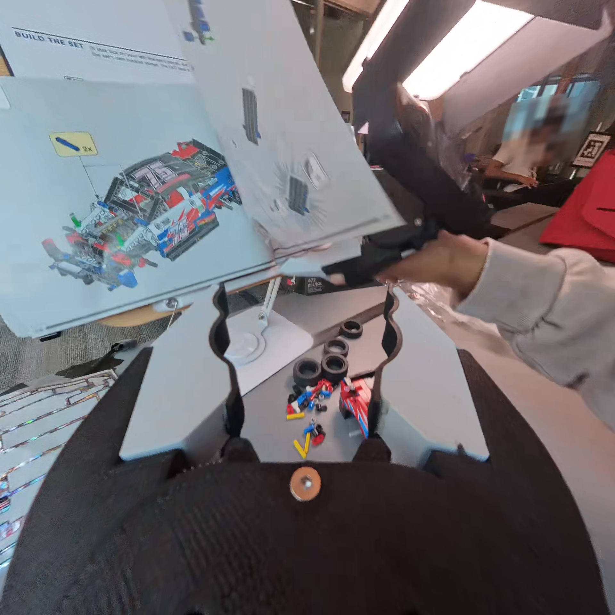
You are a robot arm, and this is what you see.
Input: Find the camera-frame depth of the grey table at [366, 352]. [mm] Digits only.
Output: 453
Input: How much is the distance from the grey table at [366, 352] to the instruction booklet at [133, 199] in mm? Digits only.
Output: 386
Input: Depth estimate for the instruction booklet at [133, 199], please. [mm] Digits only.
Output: 243
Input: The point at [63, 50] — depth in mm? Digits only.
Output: 219
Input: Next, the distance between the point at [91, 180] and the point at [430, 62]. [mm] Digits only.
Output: 499
